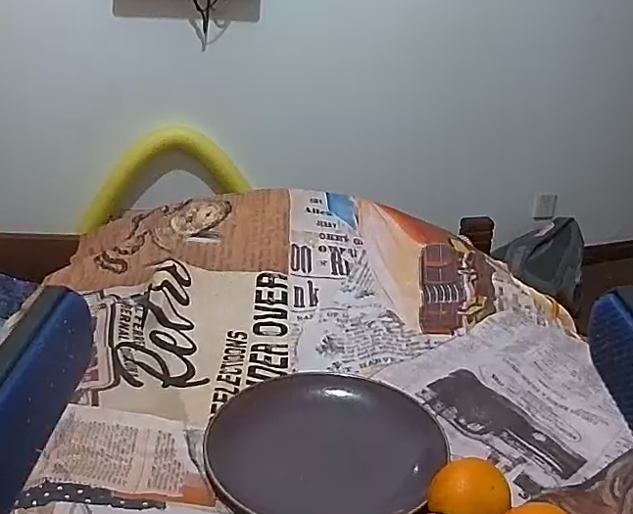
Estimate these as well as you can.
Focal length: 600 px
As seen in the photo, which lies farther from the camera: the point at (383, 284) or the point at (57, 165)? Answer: point at (57, 165)
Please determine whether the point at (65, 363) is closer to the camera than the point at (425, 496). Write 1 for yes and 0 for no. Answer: 1
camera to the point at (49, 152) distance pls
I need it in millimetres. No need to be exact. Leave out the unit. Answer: 1605
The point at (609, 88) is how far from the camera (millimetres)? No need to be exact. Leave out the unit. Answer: 1899
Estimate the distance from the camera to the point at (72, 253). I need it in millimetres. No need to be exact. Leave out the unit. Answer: 1075
